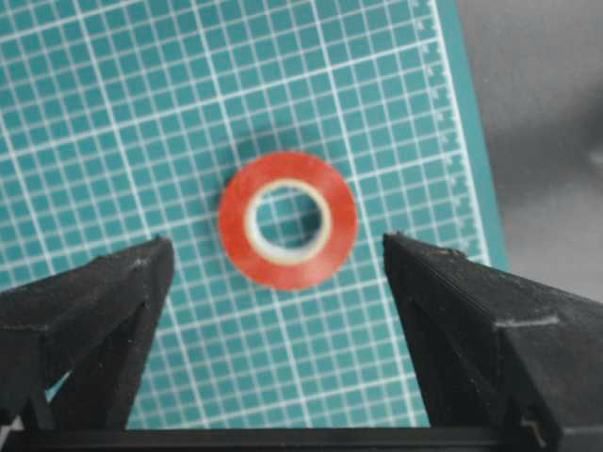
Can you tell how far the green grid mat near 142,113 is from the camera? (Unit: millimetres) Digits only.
282

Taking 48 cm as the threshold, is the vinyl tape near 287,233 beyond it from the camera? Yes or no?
No.

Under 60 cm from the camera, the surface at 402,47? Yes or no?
Yes.

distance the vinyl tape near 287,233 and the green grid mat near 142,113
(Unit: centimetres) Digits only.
8.9

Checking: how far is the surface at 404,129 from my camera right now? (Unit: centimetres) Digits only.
27.8

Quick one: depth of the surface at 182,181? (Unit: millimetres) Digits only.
287

